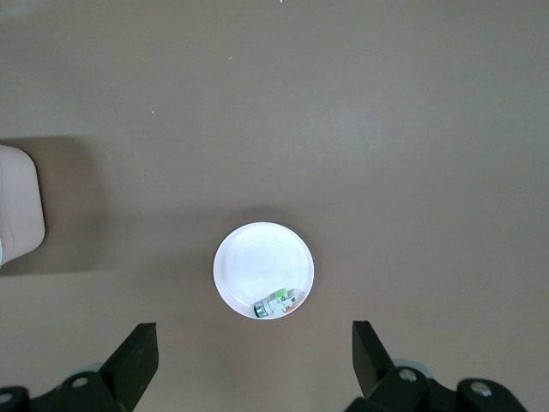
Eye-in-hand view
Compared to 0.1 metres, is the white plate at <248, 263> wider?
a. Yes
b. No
a

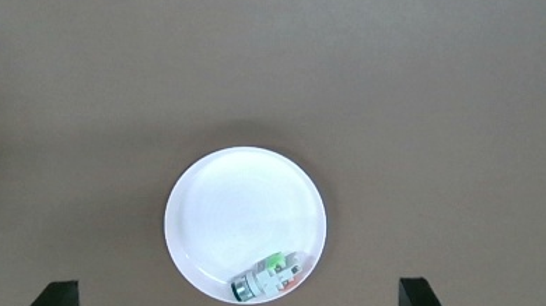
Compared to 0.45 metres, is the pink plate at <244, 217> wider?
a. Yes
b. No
b

